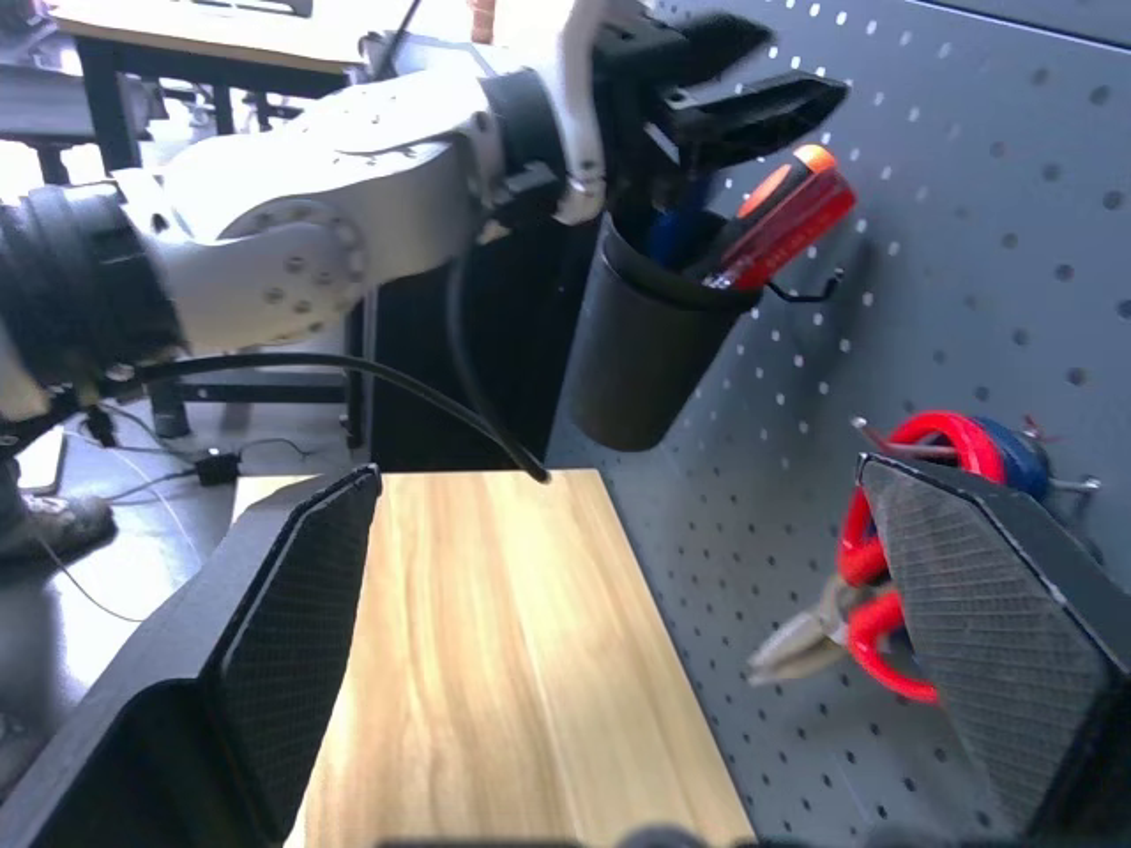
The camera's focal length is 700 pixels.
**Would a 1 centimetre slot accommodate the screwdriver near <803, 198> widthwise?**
no

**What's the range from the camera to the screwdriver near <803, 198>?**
28.7 centimetres

